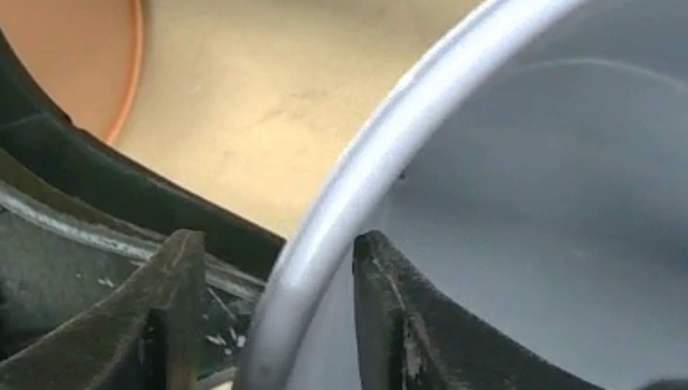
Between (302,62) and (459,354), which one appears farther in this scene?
(302,62)

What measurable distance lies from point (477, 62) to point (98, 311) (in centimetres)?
6.8

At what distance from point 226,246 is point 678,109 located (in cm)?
12.9

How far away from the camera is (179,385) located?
0.11 m

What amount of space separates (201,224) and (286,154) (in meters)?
0.25

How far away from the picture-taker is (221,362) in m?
0.19

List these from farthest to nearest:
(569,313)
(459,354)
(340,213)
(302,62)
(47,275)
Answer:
(302,62) > (569,313) > (47,275) > (340,213) > (459,354)

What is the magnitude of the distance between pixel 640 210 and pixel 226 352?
12.0cm

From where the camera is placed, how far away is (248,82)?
46.9cm

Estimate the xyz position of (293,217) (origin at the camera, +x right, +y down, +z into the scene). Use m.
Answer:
(-0.032, 0.014, 0.478)

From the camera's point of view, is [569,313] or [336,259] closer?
[336,259]

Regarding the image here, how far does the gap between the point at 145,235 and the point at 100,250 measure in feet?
0.04

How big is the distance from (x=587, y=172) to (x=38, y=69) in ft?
0.84

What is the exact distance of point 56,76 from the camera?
1.230 ft

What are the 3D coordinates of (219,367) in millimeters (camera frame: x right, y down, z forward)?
(-31, 43, 194)

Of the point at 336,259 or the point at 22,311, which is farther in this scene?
the point at 22,311

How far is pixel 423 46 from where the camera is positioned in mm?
461

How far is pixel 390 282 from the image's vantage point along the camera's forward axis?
11.5 cm

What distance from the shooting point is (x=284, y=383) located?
135 millimetres

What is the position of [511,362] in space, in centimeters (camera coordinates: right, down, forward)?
(1.8, 1.8, 8.7)

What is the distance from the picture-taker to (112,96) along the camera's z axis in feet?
1.47

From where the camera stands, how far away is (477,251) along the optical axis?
0.723ft

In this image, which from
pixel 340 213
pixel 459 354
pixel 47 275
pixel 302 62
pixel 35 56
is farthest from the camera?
pixel 302 62
